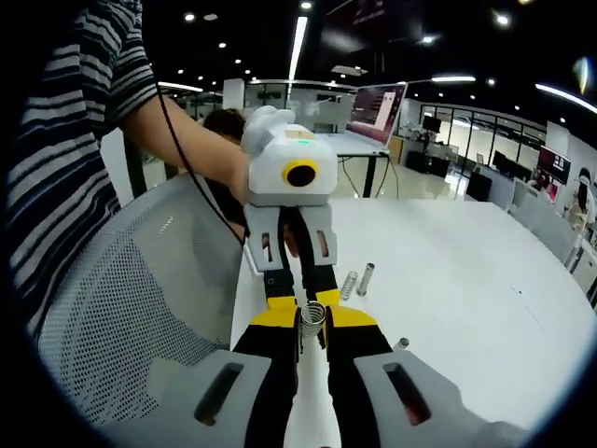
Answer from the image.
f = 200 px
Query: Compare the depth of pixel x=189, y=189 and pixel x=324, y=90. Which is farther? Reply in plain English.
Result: Pixel x=324, y=90.
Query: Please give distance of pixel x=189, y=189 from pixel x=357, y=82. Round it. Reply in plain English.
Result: 6.3 m or so.
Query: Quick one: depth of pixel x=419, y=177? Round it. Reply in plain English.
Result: Around 3.9 m.
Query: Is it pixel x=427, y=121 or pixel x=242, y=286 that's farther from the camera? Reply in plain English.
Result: The farther one is pixel x=427, y=121.
